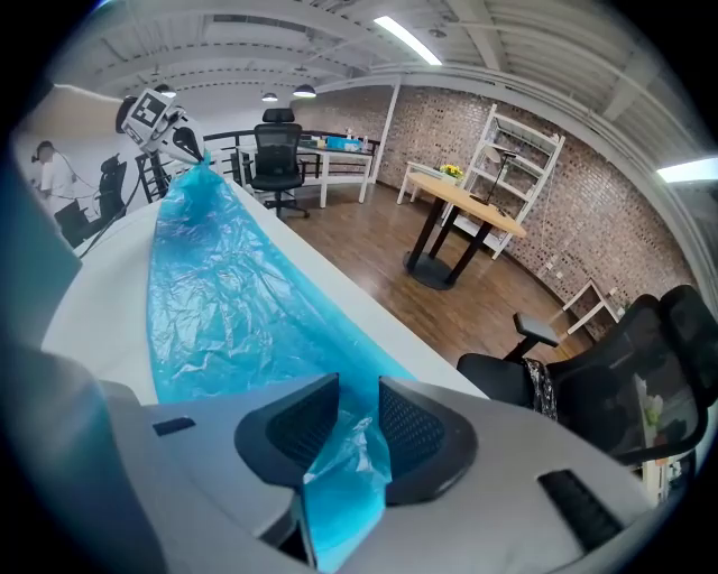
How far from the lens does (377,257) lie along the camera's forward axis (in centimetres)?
155.9

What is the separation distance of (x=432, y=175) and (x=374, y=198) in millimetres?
1049

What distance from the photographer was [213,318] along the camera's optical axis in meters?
0.120

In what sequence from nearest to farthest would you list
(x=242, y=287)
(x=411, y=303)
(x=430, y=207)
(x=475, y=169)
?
1. (x=242, y=287)
2. (x=411, y=303)
3. (x=475, y=169)
4. (x=430, y=207)

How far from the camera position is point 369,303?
16.5cm

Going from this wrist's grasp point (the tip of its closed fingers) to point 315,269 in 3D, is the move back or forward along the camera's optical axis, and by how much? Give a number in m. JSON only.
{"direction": "forward", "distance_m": 0.077}

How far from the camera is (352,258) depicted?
4.877ft

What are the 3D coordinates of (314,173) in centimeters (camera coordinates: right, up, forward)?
(-87.7, 224.5, 279.3)

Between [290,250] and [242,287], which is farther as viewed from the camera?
[290,250]

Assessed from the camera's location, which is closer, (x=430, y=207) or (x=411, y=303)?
(x=411, y=303)

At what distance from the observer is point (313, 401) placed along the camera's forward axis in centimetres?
8.0

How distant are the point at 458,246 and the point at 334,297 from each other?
2501mm

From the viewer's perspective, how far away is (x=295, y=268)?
17.8cm

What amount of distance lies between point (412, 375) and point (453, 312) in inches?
53.16

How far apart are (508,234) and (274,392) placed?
2.936 meters

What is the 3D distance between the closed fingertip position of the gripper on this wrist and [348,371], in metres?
0.008

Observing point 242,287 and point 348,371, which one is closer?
point 348,371

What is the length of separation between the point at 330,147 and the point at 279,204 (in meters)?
1.135

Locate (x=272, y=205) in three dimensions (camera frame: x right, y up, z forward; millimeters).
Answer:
(-1007, 967, 1678)

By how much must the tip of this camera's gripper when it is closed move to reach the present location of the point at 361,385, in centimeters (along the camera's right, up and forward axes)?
(0.8, -1.3, 0.3)

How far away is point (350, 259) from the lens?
1466mm

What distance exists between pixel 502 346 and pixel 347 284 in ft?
5.095

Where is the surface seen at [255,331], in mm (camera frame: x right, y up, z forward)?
(-89, -35, 128)

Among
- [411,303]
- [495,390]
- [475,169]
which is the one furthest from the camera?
[475,169]

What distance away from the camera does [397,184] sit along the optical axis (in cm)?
338.0

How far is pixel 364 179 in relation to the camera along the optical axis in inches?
89.15

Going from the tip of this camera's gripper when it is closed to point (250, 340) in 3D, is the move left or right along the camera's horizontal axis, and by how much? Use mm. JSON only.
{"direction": "left", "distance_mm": 83}
